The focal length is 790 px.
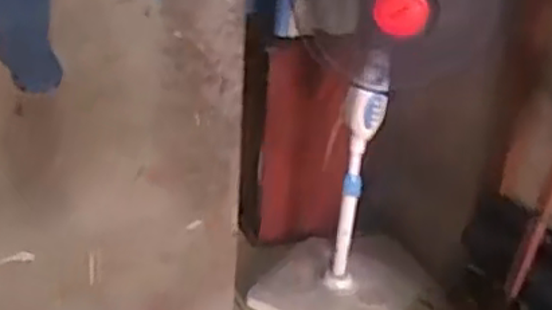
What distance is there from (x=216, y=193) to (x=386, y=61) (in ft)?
1.749

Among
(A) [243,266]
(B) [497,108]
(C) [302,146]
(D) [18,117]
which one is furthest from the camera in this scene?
(A) [243,266]

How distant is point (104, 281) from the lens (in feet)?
4.268

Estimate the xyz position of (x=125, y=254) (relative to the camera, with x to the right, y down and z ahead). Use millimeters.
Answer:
(-252, 167, 1303)

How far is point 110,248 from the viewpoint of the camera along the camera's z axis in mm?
1288

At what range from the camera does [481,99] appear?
5.994ft

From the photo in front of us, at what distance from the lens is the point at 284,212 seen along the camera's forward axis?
2191 millimetres

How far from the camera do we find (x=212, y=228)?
4.433ft

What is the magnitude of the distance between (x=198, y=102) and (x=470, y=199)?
1.032 meters

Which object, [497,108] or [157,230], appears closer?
[157,230]

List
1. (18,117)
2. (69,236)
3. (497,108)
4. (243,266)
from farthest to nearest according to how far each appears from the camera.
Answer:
(243,266) > (497,108) > (69,236) > (18,117)

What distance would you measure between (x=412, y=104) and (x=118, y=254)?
2.582ft

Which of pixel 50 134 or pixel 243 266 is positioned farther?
pixel 243 266

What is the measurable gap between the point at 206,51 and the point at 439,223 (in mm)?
1065

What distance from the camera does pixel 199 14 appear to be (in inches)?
44.89

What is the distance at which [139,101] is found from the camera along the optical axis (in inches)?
45.49

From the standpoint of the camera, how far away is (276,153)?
203.6cm

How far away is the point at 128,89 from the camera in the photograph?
113.8 centimetres

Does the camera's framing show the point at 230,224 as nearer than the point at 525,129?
Yes

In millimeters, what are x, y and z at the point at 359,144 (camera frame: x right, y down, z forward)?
(188, -25, 1831)

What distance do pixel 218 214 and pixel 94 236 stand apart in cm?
21.5

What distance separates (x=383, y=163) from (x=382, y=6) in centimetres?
47.6

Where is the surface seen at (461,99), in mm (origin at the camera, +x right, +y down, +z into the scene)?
(408, -123, 1807)
